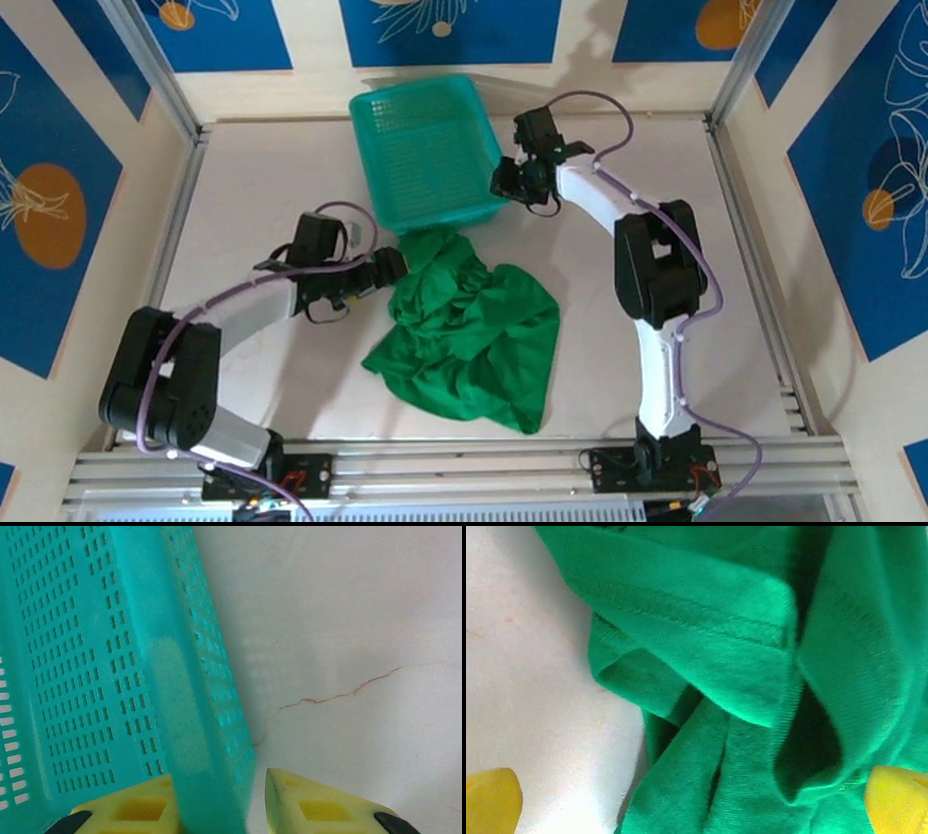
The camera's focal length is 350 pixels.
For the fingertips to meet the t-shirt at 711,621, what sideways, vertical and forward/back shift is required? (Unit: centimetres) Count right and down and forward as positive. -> [0.6, -3.8, 2.4]
